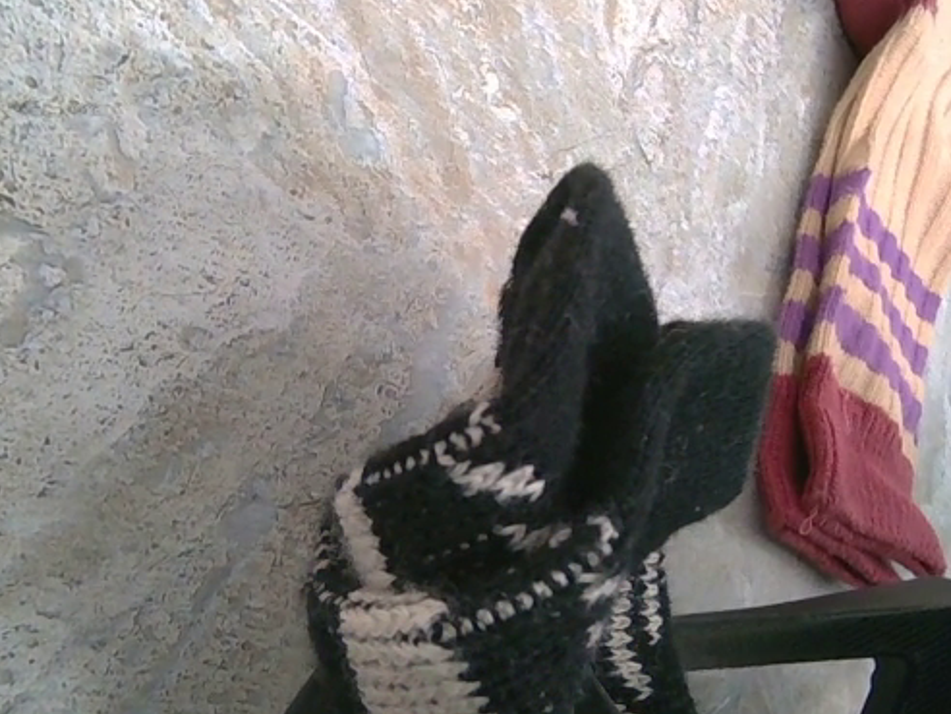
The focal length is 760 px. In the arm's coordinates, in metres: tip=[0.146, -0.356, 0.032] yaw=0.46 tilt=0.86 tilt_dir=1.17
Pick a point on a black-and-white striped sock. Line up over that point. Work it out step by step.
Black-and-white striped sock: pixel (567, 461)
Going straight down, the gripper lands at: (333, 628)
Offset right in the image: about -0.017 m (measured in the arm's xy plane; from this camera angle, the point appears right of the landing spot)
Offset up in the image: about 0.027 m
Image right, in the arm's axes = (cos(yaw), sin(yaw)) = (cos(0.46), sin(0.46)) = (0.896, 0.444)
Image up, in the arm's axes = (-sin(yaw), cos(yaw)) = (-0.444, 0.896)
Move = offset right * image right + offset up * image up = -0.017 * (0.896, 0.444) + 0.027 * (-0.444, 0.896) = (-0.027, 0.017) m
Goal = tip + move = (0.146, -0.356) + (-0.027, 0.017) = (0.119, -0.339) m
Length of the move = sqrt((-0.027)^2 + 0.017^2) = 0.032 m
Already lined up (within 0.02 m)? 0.032 >= 0.02, so no
